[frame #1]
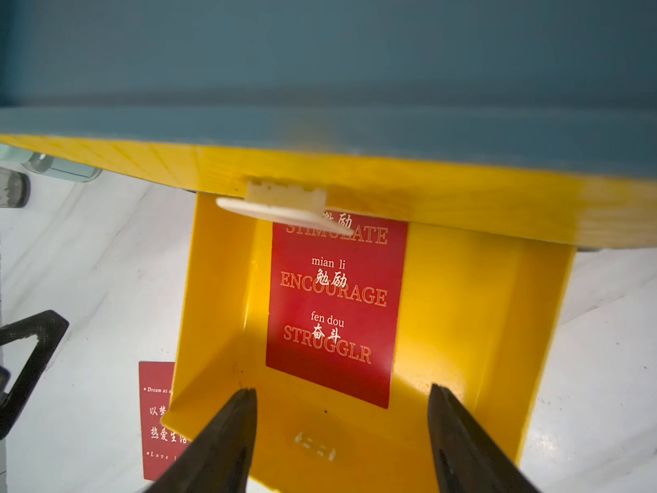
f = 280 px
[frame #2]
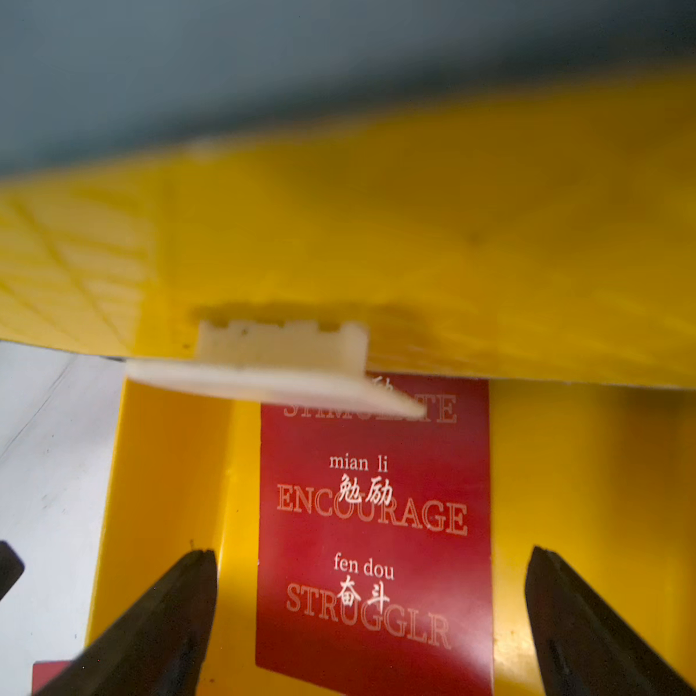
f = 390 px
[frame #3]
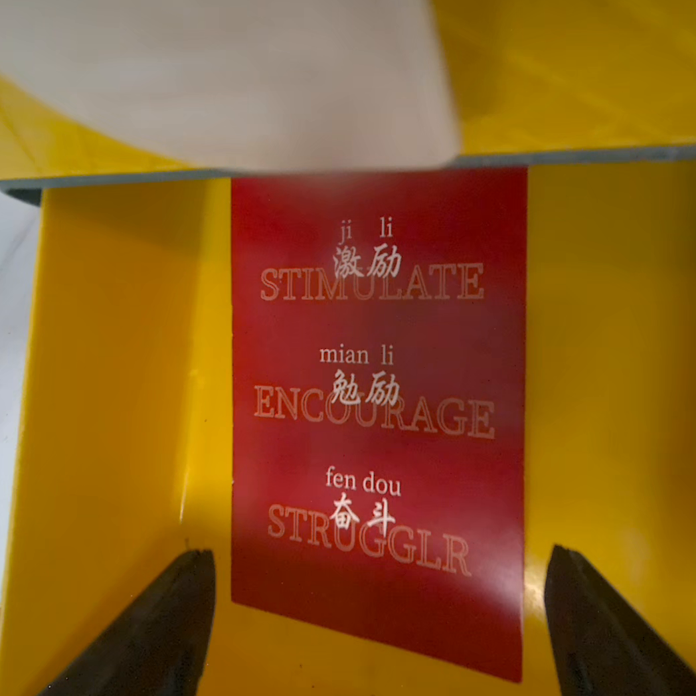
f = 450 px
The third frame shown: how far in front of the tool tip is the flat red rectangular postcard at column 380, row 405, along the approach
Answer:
5.1 cm
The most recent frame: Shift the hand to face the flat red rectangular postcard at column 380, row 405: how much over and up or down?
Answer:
Left 0.1 cm, up 0.4 cm
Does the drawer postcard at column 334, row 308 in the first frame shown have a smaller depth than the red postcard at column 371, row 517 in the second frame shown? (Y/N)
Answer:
N
